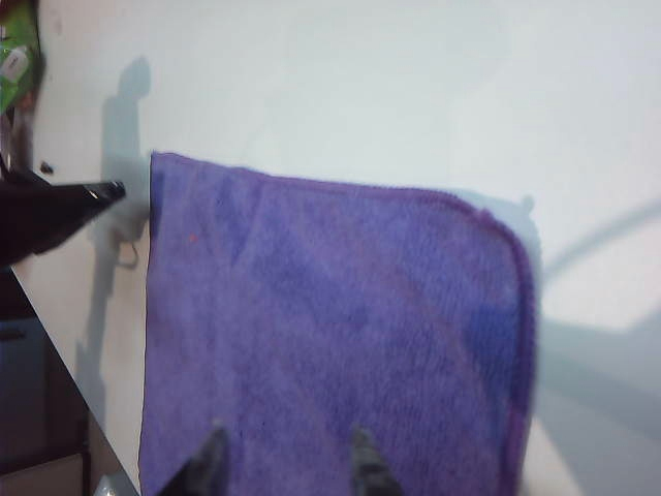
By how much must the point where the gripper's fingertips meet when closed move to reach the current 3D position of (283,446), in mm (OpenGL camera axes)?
(-17, -61, -134)

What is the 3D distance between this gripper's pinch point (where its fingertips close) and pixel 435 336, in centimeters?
7.4

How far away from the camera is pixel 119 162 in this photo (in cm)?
40.6

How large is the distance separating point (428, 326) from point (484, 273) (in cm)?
2.8

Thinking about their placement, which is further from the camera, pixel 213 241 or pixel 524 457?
pixel 213 241

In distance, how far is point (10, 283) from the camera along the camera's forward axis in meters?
2.687

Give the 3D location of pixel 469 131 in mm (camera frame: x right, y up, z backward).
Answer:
(43, 37, -153)

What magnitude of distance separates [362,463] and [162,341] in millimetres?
290

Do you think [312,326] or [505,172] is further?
[312,326]

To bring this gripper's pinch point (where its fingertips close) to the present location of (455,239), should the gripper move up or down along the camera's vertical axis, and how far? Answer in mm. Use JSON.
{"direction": "up", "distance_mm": 39}

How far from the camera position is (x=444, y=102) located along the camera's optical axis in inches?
6.28

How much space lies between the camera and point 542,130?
0.446 ft

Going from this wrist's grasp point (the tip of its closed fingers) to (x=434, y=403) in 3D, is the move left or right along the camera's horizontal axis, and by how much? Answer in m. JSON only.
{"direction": "right", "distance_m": 0.042}

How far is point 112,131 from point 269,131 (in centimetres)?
24.6

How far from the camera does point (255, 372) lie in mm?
244

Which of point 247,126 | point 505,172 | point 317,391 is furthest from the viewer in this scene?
point 247,126

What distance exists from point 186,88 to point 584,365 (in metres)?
0.275

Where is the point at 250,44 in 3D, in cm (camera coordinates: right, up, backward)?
(-4.5, 10.5, -24.6)

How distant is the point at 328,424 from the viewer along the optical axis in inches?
7.90

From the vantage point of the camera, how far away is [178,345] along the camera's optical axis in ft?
1.049

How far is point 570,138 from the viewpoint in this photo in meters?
0.130

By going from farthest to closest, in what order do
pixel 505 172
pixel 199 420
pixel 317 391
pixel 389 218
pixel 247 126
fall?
pixel 199 420 → pixel 247 126 → pixel 317 391 → pixel 389 218 → pixel 505 172

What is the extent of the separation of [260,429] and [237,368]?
0.114ft

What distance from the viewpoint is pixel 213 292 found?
0.908ft

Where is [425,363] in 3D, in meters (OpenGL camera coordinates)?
(0.030, -0.040, -0.161)

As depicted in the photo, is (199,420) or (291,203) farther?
(199,420)

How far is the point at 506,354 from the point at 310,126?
0.129 metres
